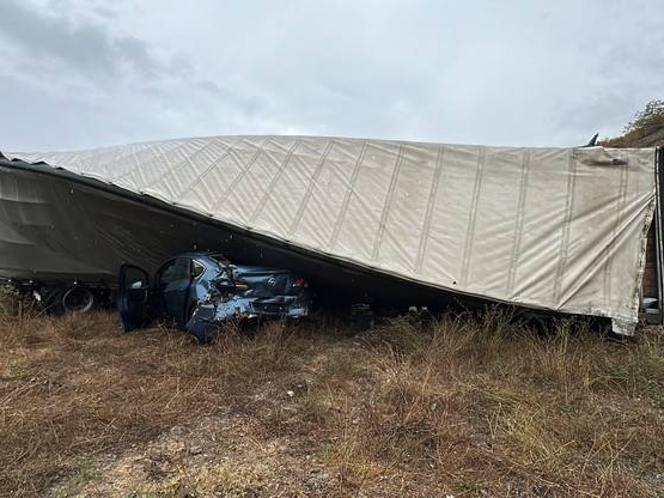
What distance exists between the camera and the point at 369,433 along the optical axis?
10.7 ft

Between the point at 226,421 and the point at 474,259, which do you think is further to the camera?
the point at 474,259

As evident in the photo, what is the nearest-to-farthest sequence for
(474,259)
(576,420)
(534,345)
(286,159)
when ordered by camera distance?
(576,420)
(534,345)
(474,259)
(286,159)

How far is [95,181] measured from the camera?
7096 millimetres

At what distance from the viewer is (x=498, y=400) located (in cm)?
382

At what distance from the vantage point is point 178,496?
2590 millimetres

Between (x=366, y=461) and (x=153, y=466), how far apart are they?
1.41 meters

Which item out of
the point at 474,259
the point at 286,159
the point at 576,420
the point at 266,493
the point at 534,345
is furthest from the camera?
the point at 286,159

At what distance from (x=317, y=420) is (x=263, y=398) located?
2.74ft

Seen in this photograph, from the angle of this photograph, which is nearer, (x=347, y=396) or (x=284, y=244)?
(x=347, y=396)

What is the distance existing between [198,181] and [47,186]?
2.93m

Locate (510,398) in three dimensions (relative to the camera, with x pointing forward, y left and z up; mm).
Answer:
(3830, -1562, -1302)

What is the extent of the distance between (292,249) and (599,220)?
4.19 metres

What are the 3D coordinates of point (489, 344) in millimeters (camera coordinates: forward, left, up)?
(5194, -1874, -1126)

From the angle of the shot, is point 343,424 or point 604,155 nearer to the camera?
point 343,424

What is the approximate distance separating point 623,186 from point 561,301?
6.08 feet

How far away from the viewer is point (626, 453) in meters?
2.92

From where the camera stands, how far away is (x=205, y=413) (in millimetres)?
3880

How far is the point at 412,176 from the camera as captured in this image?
6.88 metres

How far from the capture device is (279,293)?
246 inches

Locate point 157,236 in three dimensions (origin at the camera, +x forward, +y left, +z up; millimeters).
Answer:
(8091, 3148, 229)

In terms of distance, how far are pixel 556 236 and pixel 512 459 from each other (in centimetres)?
386

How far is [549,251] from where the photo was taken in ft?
19.1
